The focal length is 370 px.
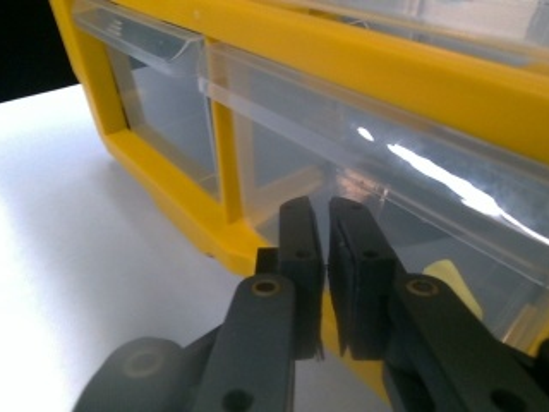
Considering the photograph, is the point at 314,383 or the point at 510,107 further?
the point at 314,383

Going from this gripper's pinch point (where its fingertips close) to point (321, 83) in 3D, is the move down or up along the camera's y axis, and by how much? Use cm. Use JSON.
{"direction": "up", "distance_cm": 3.7}

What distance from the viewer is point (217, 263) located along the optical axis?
0.185m

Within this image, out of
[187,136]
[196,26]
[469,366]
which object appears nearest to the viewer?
[469,366]

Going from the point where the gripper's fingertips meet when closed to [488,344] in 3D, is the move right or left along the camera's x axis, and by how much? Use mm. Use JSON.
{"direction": "right", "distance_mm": 19}

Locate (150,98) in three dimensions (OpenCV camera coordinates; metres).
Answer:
(-0.066, -0.057, 0.201)

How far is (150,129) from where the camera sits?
216mm

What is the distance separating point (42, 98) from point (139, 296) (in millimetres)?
264

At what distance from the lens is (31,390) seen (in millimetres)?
139

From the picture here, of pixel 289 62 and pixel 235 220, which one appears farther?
pixel 235 220

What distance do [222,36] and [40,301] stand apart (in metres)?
0.141

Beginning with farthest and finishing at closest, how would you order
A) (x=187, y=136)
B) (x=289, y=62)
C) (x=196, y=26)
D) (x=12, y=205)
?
(x=12, y=205)
(x=187, y=136)
(x=196, y=26)
(x=289, y=62)

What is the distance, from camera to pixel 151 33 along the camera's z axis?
0.141m

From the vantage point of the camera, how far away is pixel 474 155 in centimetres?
7.2

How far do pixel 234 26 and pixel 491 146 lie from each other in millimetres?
76

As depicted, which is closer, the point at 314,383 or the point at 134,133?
the point at 314,383

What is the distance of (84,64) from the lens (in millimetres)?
213

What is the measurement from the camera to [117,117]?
9.35 inches

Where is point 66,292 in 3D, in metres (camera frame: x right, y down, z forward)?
(-0.095, 0.040, 0.173)

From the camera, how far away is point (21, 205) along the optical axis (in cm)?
22.3

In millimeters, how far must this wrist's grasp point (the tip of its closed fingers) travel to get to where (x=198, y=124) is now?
88

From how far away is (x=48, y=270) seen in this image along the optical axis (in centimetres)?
18.3

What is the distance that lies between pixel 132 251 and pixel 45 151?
0.438 feet

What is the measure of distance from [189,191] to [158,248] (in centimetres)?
3.3

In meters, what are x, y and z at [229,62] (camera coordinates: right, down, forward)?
(-0.014, -0.045, 0.117)

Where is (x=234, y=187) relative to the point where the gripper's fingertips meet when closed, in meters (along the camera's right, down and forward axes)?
(-0.030, -0.014, 0.048)
